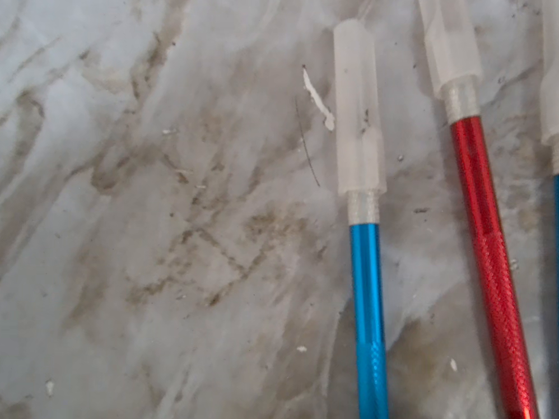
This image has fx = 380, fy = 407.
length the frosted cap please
4.8 cm
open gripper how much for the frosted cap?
1.2 cm
